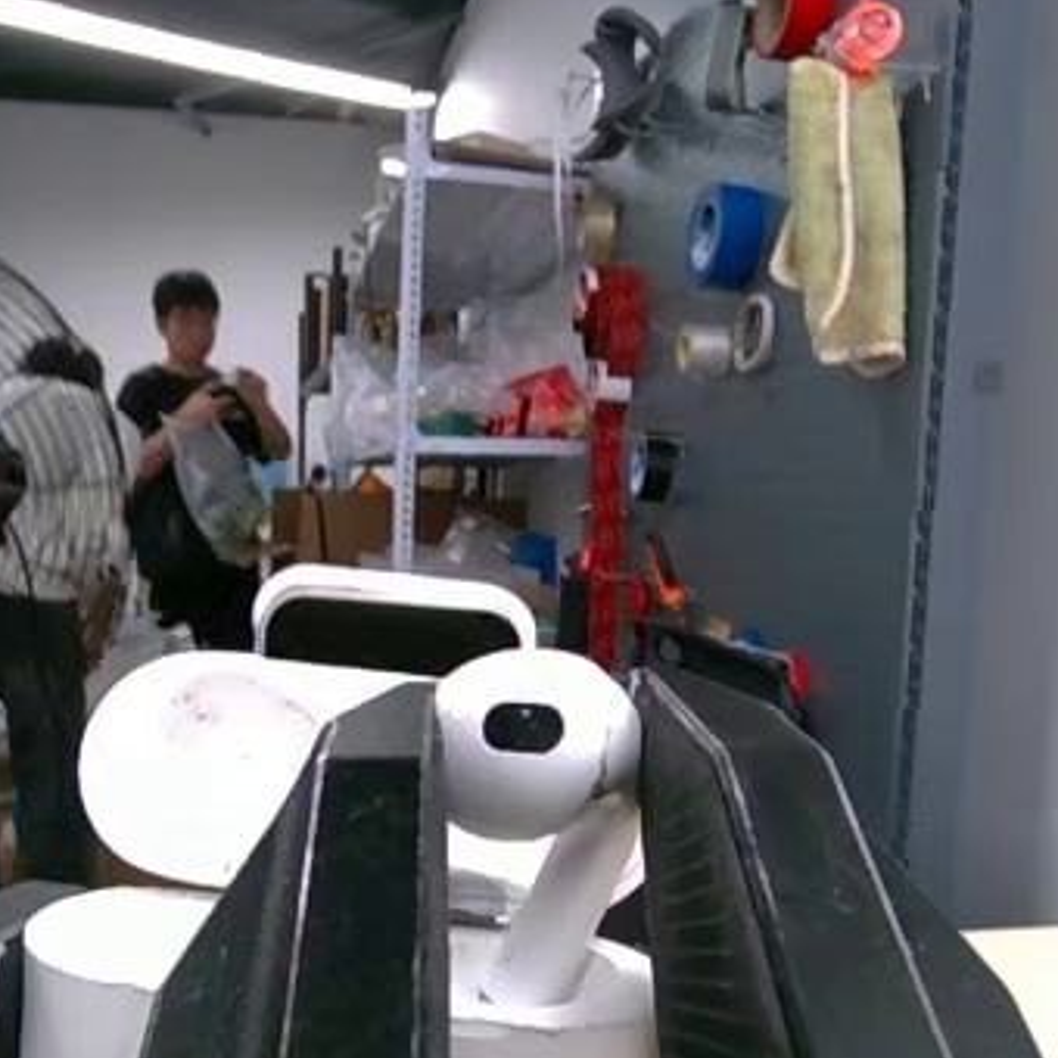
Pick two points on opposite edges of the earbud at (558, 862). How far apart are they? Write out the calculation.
Actual size ≈ 2.9 cm
Edge pixels: (528, 650), (576, 986)
Size in pixels = sqrt((576 - 528)^2 + (986 - 650)^2) = 339 px
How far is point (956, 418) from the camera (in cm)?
107.2
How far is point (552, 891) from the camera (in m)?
0.100
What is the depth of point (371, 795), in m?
0.074
